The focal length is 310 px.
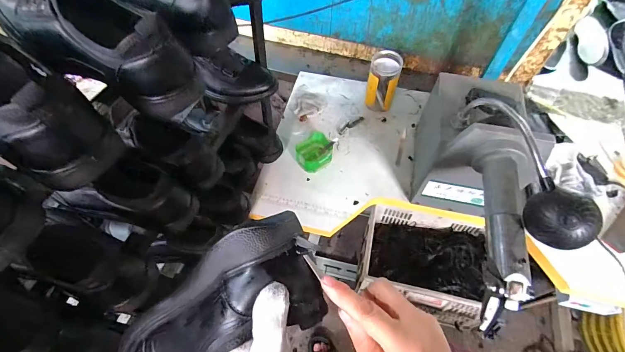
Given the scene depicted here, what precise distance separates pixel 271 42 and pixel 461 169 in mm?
913

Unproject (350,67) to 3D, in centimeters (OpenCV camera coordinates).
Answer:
(14.7, -41.4, 119.4)

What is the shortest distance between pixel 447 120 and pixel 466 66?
1.831 ft

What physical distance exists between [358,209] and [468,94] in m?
0.379

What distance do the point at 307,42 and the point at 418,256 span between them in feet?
3.278

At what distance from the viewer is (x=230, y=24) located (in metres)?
0.407

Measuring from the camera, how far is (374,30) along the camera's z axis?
1110 millimetres

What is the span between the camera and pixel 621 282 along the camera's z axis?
2.413ft

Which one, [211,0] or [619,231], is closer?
[211,0]

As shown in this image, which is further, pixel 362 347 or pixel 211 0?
pixel 211 0

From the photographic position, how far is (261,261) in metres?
0.248

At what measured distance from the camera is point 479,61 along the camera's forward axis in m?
1.087

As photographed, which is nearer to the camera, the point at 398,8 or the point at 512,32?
the point at 512,32

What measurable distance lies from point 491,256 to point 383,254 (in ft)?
3.129

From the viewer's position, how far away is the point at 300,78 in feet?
3.526

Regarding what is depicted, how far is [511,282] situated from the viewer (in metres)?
0.444

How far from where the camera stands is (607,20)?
1588 mm

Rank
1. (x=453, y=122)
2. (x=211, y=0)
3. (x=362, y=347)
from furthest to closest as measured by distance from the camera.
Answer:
(x=453, y=122)
(x=211, y=0)
(x=362, y=347)

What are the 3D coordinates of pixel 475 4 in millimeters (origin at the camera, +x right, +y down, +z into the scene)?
(493, -517, 941)

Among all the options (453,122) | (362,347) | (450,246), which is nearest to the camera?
(362,347)

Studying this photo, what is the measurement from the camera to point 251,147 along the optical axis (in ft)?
2.699

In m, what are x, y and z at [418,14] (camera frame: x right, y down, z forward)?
(0.347, -0.528, 1.021)

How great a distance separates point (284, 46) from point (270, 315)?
1.182 metres
